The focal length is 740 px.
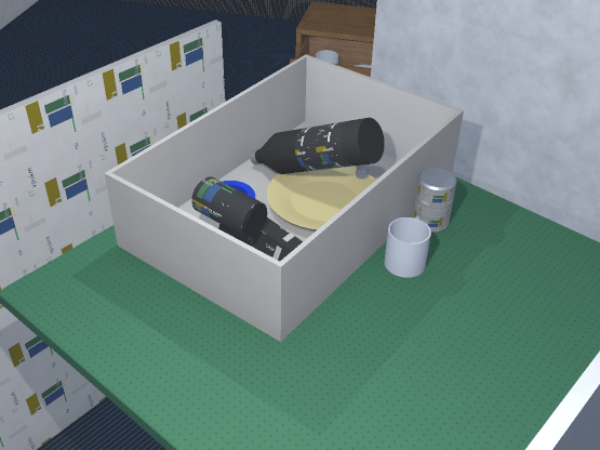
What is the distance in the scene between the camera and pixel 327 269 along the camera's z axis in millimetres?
1269

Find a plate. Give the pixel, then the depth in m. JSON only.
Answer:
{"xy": [315, 194], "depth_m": 1.546}

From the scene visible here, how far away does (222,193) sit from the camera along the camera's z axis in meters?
1.250

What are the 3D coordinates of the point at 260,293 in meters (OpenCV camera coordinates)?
(-0.065, 0.112, 1.199)

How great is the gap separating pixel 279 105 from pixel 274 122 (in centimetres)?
4.1

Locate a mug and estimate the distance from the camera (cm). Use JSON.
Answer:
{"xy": [405, 253], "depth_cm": 132.6}

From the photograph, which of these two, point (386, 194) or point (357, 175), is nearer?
point (386, 194)

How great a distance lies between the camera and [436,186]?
1399 mm

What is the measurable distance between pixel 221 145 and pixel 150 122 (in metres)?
0.407

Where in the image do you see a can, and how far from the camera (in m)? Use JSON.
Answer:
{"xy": [229, 207], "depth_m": 1.234}

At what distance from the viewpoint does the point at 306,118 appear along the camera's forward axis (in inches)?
69.85

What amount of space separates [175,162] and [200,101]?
57.9cm

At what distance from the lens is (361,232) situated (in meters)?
1.325

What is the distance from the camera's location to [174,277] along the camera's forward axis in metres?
1.344

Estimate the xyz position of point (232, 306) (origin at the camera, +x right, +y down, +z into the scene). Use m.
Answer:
(-0.116, 0.141, 1.270)

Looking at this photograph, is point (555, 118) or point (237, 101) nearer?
point (237, 101)

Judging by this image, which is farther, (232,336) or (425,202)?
(425,202)

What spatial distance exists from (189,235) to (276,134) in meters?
0.385

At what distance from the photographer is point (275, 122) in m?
1.678

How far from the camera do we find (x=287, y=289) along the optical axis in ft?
3.851
